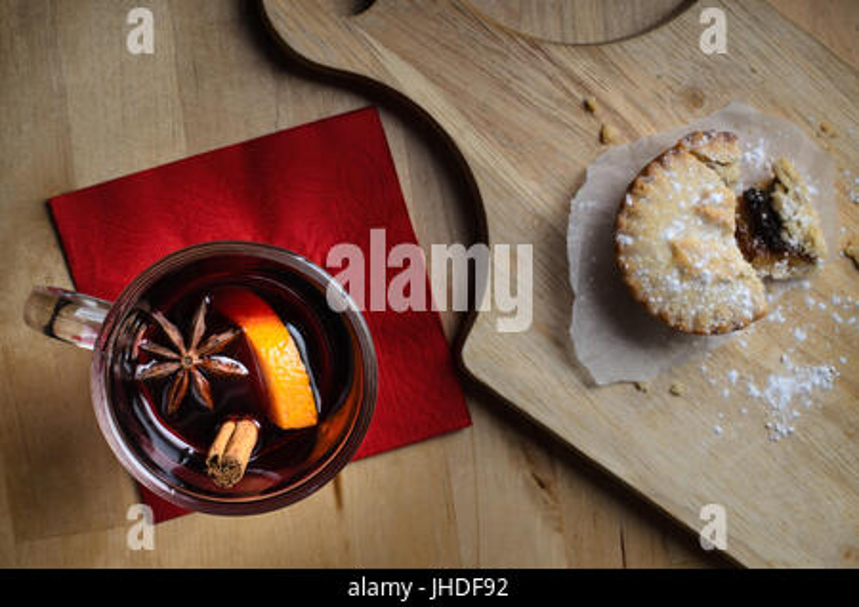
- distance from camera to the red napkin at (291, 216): 16.5 inches
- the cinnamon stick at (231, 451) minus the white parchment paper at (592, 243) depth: -2.5 inches
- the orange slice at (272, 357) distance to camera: 14.8 inches
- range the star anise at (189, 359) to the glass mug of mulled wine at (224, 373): 0.5 inches
